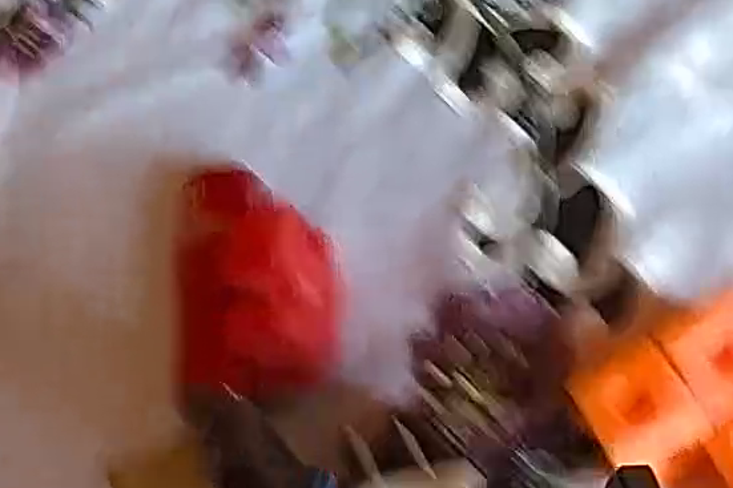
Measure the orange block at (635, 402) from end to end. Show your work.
Physical size ≈ 2.4 cm
Edge pixels: (607, 358), (673, 462)
Size in pixels = √((673 − 607)² + (462 − 358)²) = 123 px
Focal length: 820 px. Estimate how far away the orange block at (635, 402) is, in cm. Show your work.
Depth = focal length × physical size / size in pixels = 820 × 2.4 / 123 = 16.0 cm
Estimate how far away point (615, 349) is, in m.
0.179
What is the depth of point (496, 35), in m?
0.232
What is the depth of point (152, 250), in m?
0.240
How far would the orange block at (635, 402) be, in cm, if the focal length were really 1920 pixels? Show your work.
Depth = focal length × physical size / size in pixels = 1920 × 2.4 / 123 = 37.5 cm
